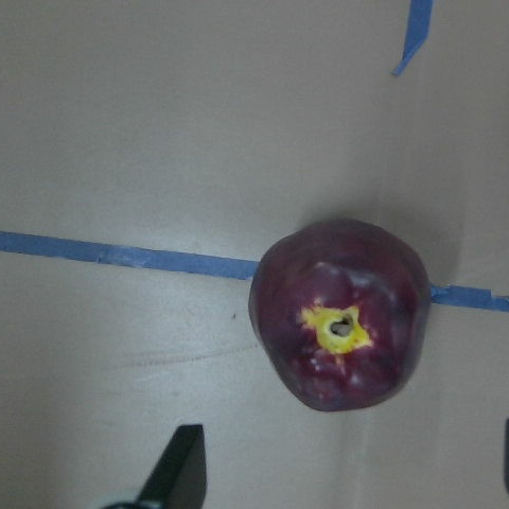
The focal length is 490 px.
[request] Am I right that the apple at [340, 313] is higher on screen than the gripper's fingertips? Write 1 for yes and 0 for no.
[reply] 1.
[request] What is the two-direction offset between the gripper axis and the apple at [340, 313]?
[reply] Move the gripper 0.003 m left and 0.036 m up.
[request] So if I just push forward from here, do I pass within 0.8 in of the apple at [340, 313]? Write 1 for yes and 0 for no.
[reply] 0
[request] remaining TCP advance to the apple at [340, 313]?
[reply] About 0.016 m, forward only.
